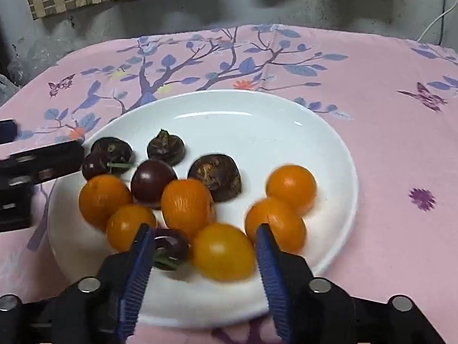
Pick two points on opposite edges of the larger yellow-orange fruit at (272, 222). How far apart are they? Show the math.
True size ≈ 3.9 cm
Endpoints: (246, 215), (306, 232)
Size in the image = √((306 - 246)² + (232 - 215)²) = 62 px
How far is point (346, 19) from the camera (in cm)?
80.6
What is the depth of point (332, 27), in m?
0.84
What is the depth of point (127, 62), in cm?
49.6
